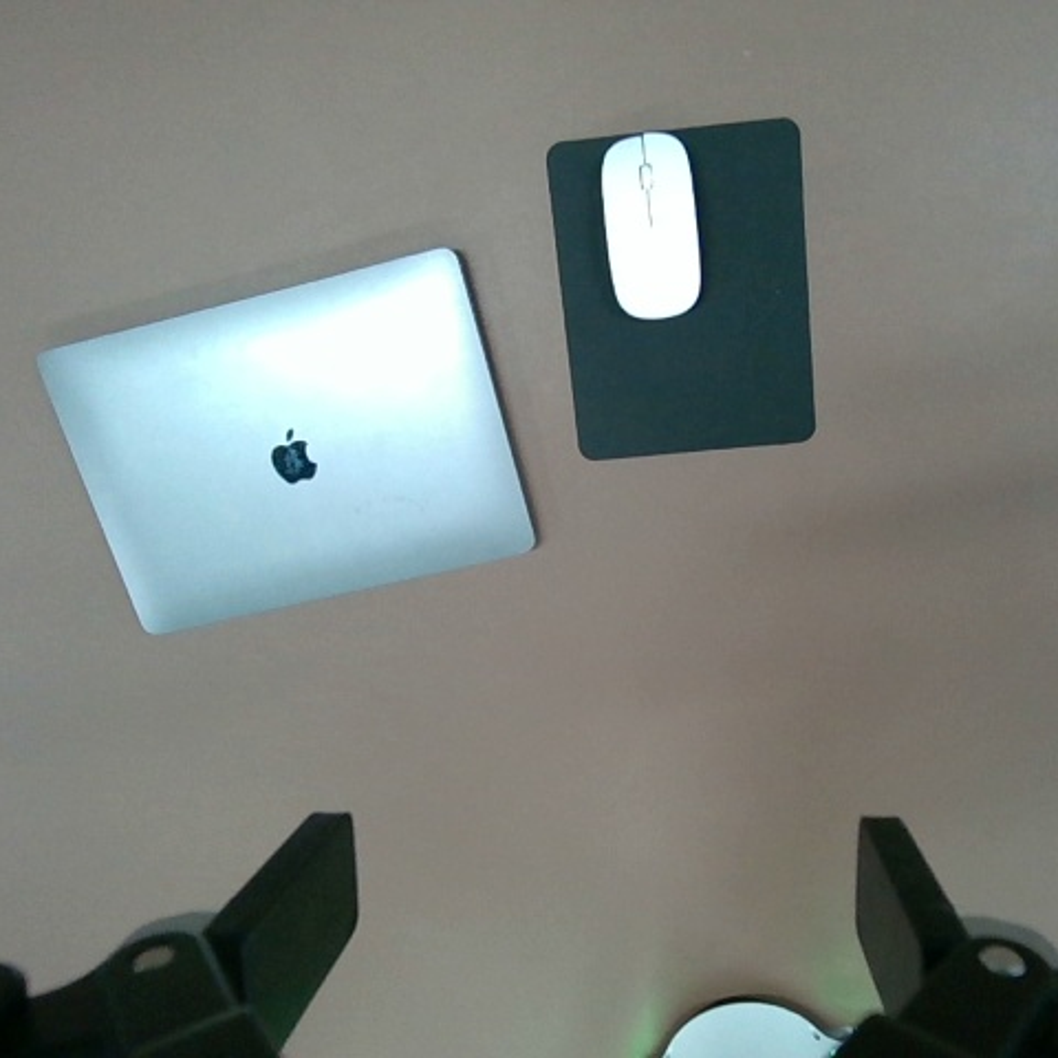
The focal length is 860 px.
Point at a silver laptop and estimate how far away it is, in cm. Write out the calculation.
Location: (287, 446)
Edge pixels: (93, 502), (494, 397)
Size in pixels = √((494 − 93)² + (502 − 397)²) = 415 px
True size ≈ 30.5 cm
Distance from the camera = focal length × true size / size in pixels = 860 × 30.5 / 415 = 63.2 cm
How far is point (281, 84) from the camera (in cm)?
54.7
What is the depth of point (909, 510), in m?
0.60
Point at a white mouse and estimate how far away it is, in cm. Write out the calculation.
Location: (649, 199)
Edge pixels: (642, 135), (660, 318)
Size in pixels = √((660 − 642)² + (318 − 135)²) = 184 px
True size ≈ 11.2 cm
Distance from the camera = focal length × true size / size in pixels = 860 × 11.2 / 184 = 52.3 cm
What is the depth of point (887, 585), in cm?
62.0
